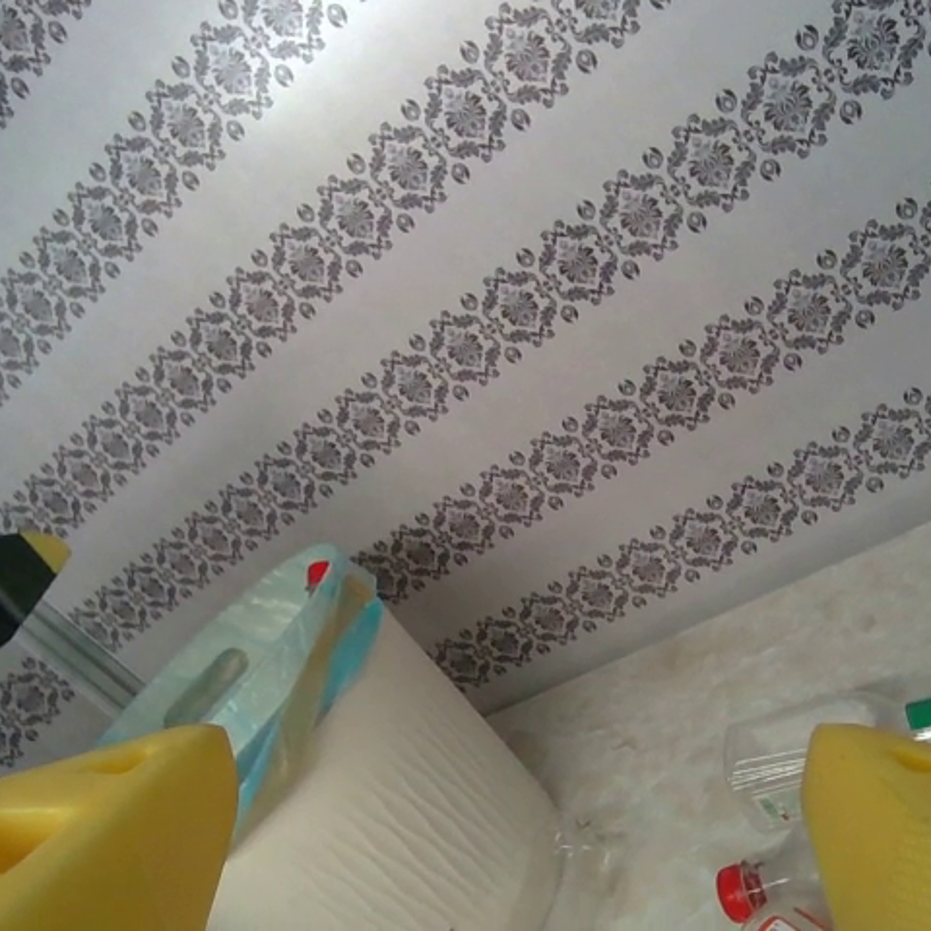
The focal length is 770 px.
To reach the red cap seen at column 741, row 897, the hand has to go right.
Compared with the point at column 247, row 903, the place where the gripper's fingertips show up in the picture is higher.
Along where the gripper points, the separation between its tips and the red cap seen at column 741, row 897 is 21.6 cm.
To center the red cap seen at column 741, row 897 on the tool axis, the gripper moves 12.9 cm to the right and 33.5 cm down.
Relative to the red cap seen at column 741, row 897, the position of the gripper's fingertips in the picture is higher.
